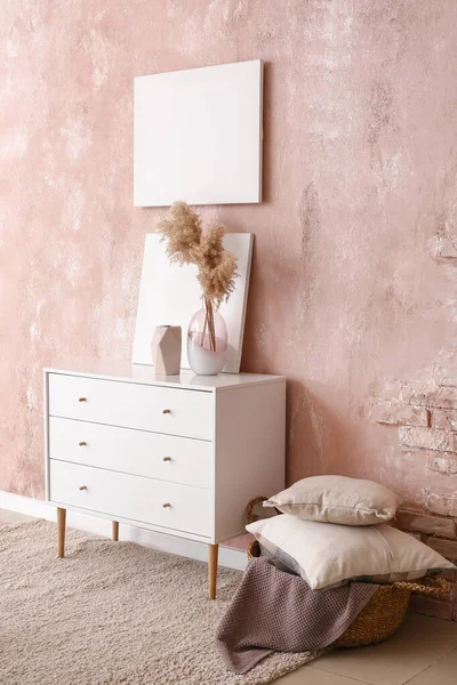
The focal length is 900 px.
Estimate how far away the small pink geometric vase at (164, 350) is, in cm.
327.9
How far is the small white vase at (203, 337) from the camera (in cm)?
324.6
